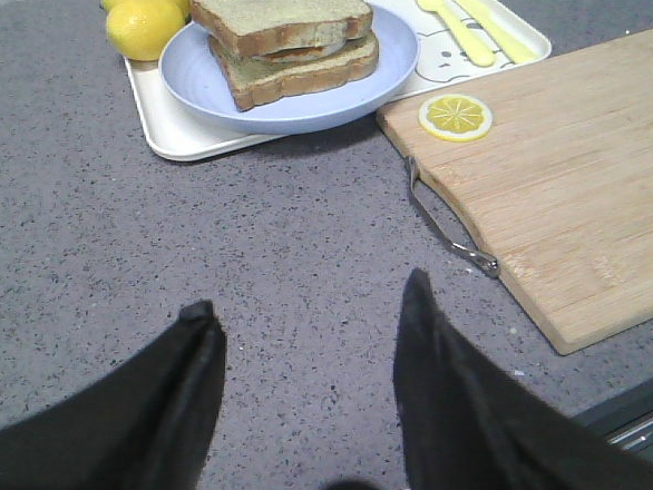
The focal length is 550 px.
Of pixel (327, 119) and pixel (456, 21), the camera is farther from pixel (456, 21).
Of pixel (436, 479) and pixel (357, 312), the camera is farther from pixel (357, 312).
Of pixel (247, 55) and pixel (585, 410), the camera is farther from pixel (247, 55).
